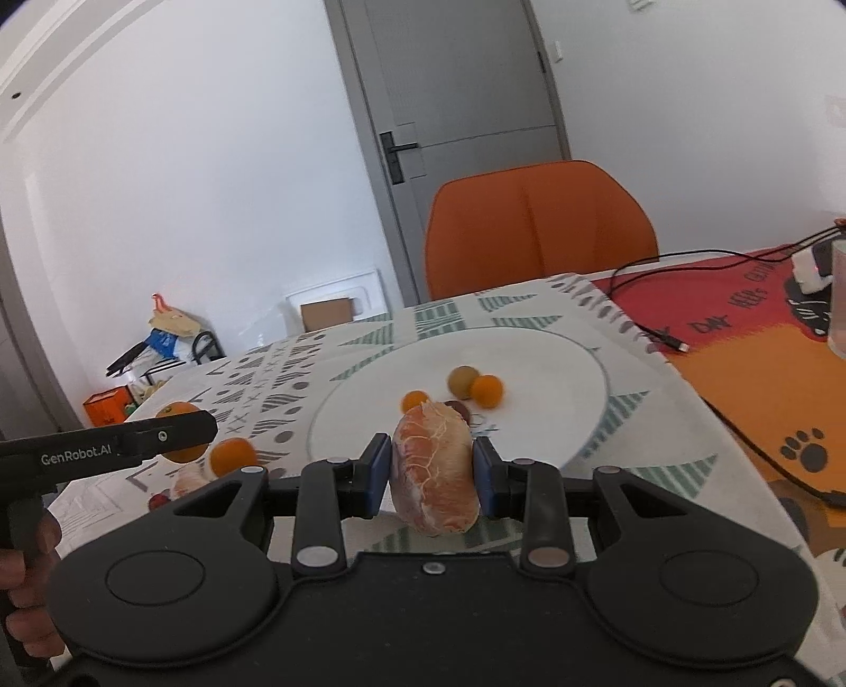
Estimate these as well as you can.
### Measure the width of the smaller orange seen at (489, 390) from the image. Report lengths in metres.
0.024m

### Determine whether the yellow-green fruit seen at (462, 378) or the white plate is closer to the camera.
The white plate

